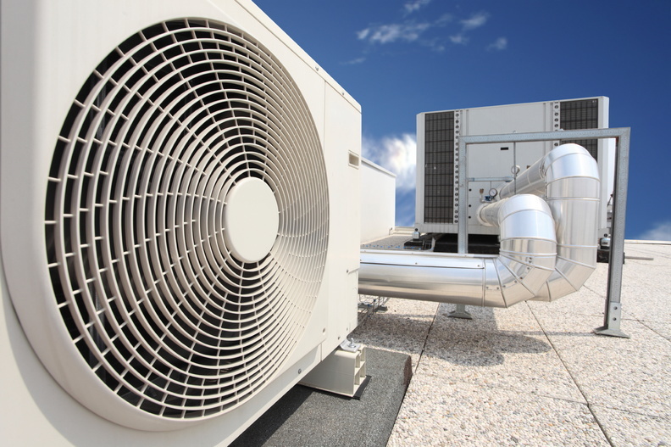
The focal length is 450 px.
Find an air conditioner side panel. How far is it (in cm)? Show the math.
Pixel: (343, 215)
Opposite edges: (325, 355), (341, 91)
Span in pixels = √((341 - 325)² + (355 - 91)²) = 264 px
Real span ≈ 56.7 cm
Depth = focal length · real span / span in pixels = 450 · 56.7 / 264 = 96.6 cm
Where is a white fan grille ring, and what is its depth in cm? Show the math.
Pixel: (174, 219)
Opposite edges: (177, 416), (191, 19)
Span in pixels = √((191 - 177)² + (416 - 19)²) = 397 px
Real span ≈ 49.6 cm
Depth = focal length · real span / span in pixels = 450 · 49.6 / 397 = 56.2 cm
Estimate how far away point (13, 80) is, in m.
0.441
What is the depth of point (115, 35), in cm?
48.8
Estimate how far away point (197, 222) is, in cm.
56.1
